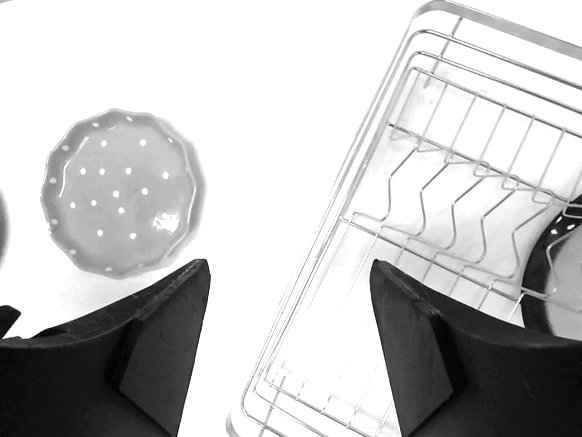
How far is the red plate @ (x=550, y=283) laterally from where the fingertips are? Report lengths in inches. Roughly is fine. right 10 inches
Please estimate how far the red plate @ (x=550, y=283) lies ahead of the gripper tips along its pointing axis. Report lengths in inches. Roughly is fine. 4 inches
